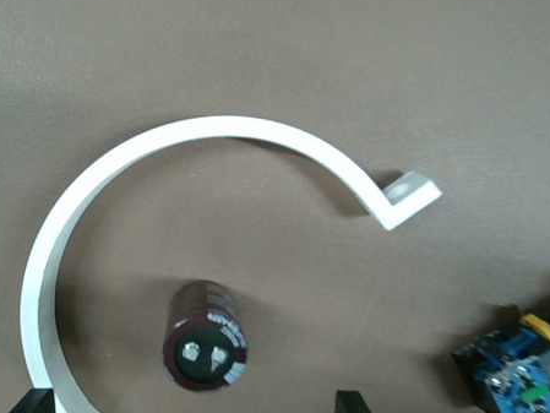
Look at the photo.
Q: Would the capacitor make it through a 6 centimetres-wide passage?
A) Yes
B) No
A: A
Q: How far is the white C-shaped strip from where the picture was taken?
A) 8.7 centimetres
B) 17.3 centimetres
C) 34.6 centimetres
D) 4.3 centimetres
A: B
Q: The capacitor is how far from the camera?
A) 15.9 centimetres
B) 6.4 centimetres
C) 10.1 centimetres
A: A
